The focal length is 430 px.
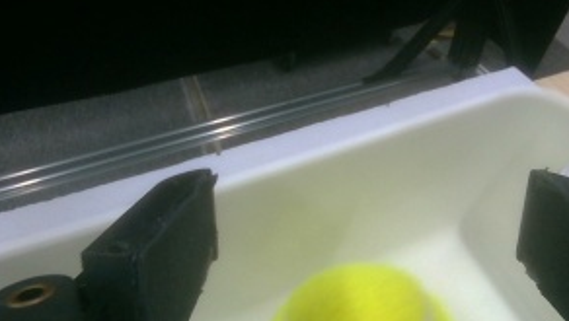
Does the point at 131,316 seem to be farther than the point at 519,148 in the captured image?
No

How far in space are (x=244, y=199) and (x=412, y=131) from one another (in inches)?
2.57

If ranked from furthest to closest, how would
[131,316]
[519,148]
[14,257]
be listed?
1. [519,148]
2. [14,257]
3. [131,316]

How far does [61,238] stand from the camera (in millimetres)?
126

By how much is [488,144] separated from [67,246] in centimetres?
16.3

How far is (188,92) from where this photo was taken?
4.399 feet

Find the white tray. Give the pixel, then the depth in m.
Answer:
(386,174), 0.164 m

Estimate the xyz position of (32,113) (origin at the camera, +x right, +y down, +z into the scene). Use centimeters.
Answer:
(-72.1, -13.4, 130.2)

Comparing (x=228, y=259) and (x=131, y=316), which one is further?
(x=228, y=259)

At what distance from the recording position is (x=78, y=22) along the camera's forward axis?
0.980 metres

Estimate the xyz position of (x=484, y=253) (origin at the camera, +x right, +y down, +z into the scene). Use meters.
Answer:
(0.107, 0.050, 0.216)

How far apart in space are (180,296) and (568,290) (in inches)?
2.92

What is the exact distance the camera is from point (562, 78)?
355mm

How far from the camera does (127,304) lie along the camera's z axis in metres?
0.064

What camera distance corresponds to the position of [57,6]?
3.097 feet

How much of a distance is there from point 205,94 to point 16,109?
1.562 ft

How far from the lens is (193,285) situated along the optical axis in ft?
0.268

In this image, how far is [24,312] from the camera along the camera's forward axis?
0.059 m
